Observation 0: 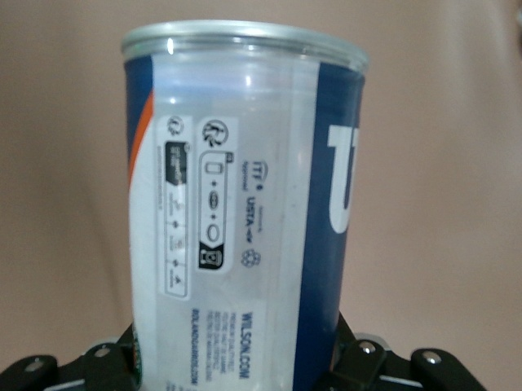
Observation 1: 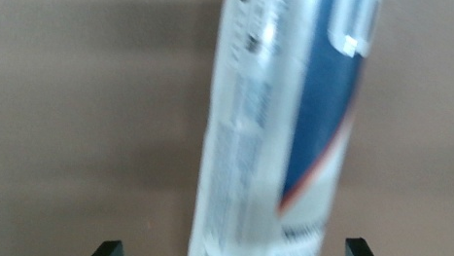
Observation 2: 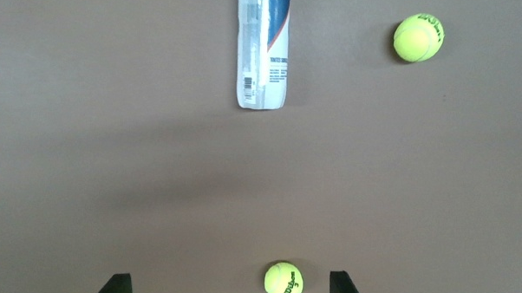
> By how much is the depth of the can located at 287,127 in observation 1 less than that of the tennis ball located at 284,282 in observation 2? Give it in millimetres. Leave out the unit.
418
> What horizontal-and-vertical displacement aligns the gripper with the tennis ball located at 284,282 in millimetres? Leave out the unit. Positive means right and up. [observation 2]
(67, -207)
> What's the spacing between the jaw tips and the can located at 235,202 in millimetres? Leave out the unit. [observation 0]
100
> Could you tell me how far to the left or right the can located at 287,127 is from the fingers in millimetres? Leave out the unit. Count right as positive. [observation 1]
22
